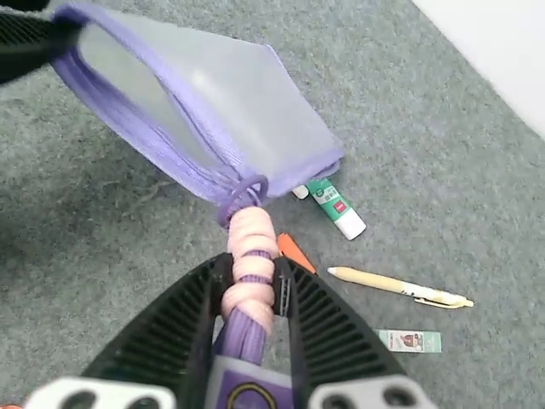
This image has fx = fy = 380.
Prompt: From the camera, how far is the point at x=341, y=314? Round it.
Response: About 10 cm.

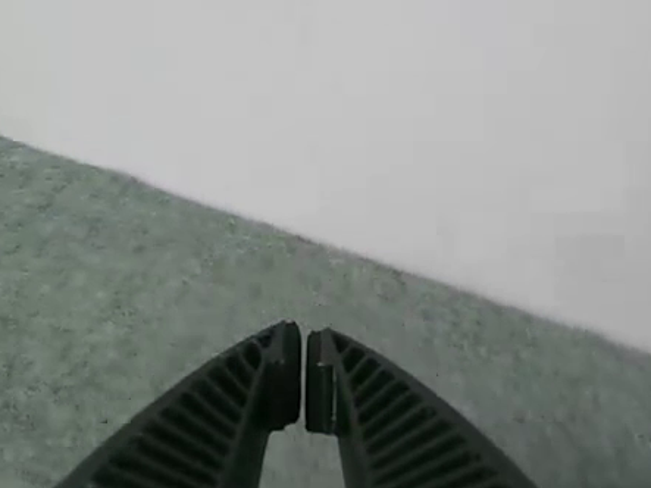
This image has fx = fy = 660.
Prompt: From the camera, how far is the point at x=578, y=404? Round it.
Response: About 36 cm.

